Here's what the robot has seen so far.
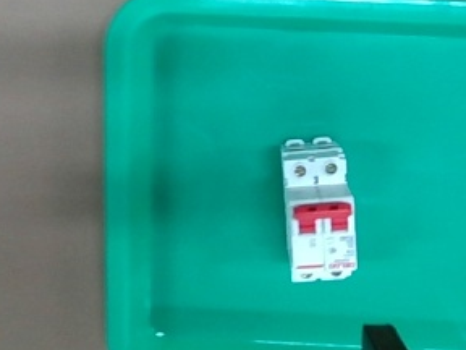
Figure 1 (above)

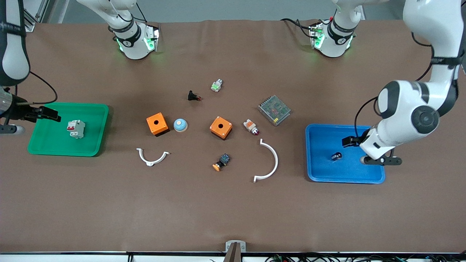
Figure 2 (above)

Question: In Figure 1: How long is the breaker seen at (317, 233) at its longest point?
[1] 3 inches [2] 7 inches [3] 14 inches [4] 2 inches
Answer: [1]

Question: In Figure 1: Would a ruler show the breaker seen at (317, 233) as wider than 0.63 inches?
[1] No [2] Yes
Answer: [2]

